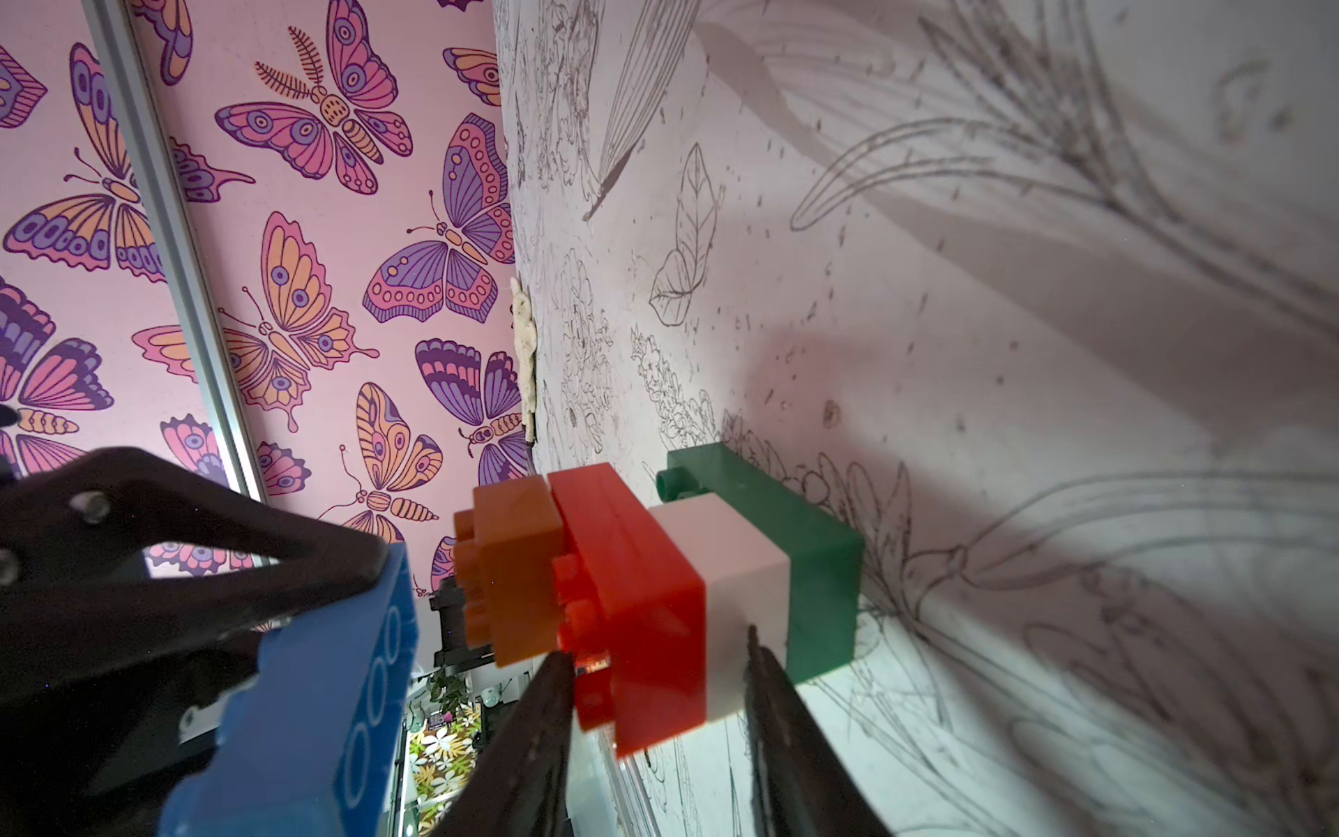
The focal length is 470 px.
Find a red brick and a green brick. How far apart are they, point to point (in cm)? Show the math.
Red brick: pixel (630, 579), depth ~ 9.0 cm
Green brick: pixel (804, 550), depth ~ 9.7 cm
Offset across the image ~ 3.6 cm
Depth offset = 9.7 - 9.0 = 0.7 cm
Straight-line distance = sqrt(offset across the image**2 + depth offset**2) = sqrt(3.6**2 + 0.7**2) = 3.7 cm
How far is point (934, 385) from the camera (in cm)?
8.2
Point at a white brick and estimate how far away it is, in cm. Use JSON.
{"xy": [731, 558], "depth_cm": 9.5}
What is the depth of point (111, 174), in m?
0.53
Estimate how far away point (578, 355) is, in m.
0.34
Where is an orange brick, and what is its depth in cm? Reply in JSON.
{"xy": [510, 572], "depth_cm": 10.7}
